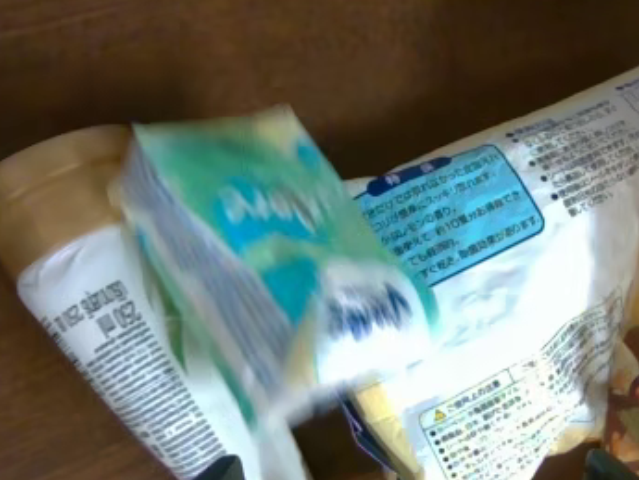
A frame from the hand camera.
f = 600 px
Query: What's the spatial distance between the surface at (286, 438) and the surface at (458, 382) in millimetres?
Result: My estimate is 52 millimeters.
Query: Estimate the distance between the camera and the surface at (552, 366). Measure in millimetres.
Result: The camera is 171 millimeters from the surface at (552, 366).
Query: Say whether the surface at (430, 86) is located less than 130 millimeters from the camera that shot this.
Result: no
